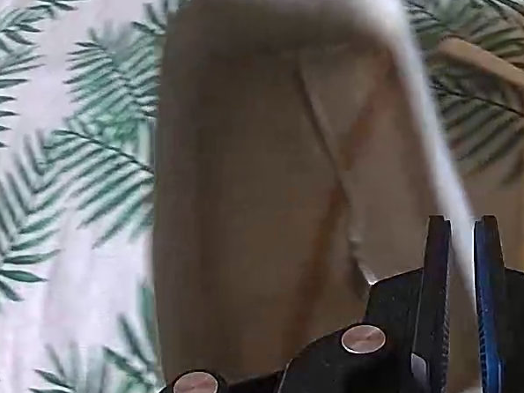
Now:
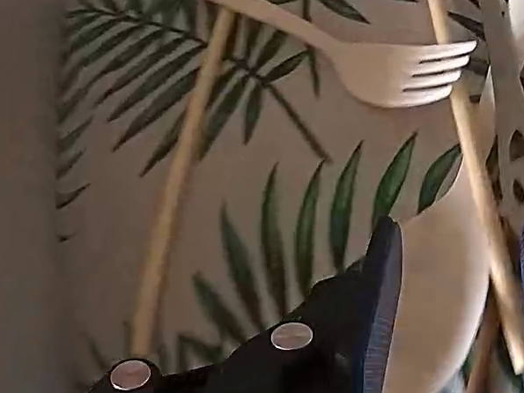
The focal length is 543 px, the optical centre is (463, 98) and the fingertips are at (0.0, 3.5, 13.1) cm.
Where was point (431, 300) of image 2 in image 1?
out of view
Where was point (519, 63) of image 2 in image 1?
out of view
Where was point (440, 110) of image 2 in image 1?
out of view
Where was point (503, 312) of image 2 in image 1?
out of view
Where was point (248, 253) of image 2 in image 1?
out of view
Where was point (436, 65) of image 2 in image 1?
out of view
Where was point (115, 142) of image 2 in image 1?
[475, 169]
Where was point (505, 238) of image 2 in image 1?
out of view
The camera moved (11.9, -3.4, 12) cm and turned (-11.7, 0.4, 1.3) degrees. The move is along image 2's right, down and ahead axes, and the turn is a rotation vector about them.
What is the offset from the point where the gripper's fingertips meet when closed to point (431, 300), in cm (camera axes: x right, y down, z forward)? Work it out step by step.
In image 1: out of view, so can't triangulate
Depth ≈ 13.9 cm
Right of the camera ≈ -0.9 cm
Down from the camera ≈ 5.4 cm
Offset = (right, down, depth) - fingertips = (-0.9, 5.4, 13.9) - (0.0, 3.5, 13.1) = (-0.9, 1.9, 0.8) cm
Is that point where the fingertips would close? no
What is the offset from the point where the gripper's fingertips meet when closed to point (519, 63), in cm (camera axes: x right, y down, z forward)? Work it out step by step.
In image 1: out of view, so can't triangulate
Depth ≈ 17.5 cm
Right of the camera = (x - centre x) × depth / focal length = (519 - 463) × 17.5 / 543 = 1.8 cm
Down from the camera = (y - centre y) × depth / focal length = (63 - 98) × 17.5 / 543 = -1.1 cm
Offset = (right, down, depth) - fingertips = (1.8, -1.1, 17.5) - (0.0, 3.5, 13.1) = (1.8, -4.6, 4.4) cm
Is that point where the fingertips would close? no
